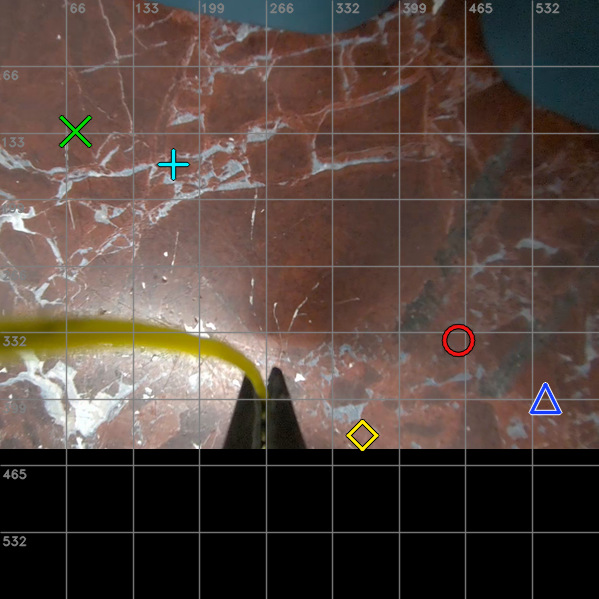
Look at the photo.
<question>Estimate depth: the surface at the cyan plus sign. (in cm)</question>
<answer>11.9 cm.</answer>
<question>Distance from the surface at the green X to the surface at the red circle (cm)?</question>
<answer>19.5 cm.</answer>
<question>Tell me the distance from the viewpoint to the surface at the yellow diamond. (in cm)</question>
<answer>13.0 cm.</answer>
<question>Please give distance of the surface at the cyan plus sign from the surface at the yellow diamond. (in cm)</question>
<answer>14.5 cm.</answer>
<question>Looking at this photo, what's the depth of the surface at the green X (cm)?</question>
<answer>11.6 cm.</answer>
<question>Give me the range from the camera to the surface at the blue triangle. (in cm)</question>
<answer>13.1 cm.</answer>
